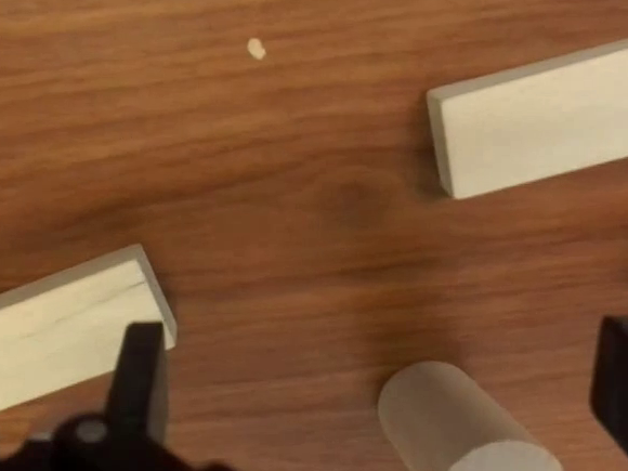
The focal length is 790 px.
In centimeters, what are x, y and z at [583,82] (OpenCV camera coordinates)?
(6.9, -4.0, 21.4)

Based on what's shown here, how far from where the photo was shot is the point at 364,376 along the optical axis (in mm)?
254

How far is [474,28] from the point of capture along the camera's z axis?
0.22m

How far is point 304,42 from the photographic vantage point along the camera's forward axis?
21.8 cm

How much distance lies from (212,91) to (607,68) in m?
0.10

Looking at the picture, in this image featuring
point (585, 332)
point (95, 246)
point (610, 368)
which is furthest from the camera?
point (585, 332)

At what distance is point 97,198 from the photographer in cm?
22.7

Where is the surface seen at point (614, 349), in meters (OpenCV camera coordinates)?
(0.058, 0.022, 0.158)

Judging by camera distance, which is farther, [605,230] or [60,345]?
[605,230]

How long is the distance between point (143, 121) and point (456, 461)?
4.84 inches

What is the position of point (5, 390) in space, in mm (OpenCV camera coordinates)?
(-91, 46, 226)

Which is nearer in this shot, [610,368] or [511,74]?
[610,368]

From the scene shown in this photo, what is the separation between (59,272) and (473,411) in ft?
0.41

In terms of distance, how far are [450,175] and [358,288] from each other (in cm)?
4.7

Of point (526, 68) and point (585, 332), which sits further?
point (585, 332)

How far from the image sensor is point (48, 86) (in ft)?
0.70

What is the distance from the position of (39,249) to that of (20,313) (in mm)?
21

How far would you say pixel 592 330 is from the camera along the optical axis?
257mm

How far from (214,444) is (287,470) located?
0.03 metres

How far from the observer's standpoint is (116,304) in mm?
221

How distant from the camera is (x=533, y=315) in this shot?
0.830ft

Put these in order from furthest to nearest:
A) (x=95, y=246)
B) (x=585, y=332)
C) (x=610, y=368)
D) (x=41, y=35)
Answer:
(x=585, y=332), (x=95, y=246), (x=41, y=35), (x=610, y=368)

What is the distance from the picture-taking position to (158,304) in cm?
22.6
